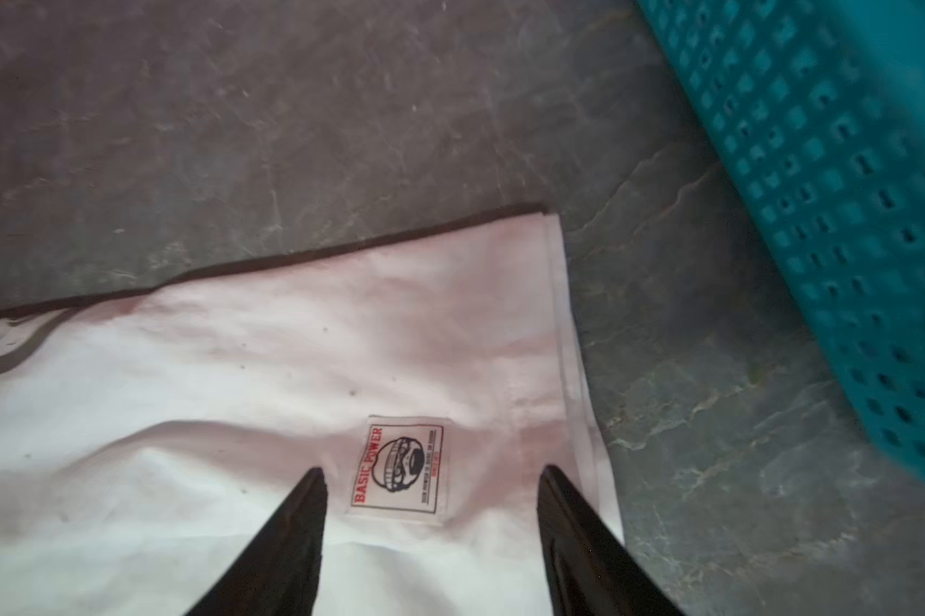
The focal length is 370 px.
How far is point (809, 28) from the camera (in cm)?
9.9
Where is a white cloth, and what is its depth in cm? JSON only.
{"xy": [105, 464], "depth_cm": 18.9}
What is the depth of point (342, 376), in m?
0.180
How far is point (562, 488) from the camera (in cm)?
8.3
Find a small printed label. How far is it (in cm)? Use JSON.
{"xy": [399, 481], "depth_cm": 16.3}
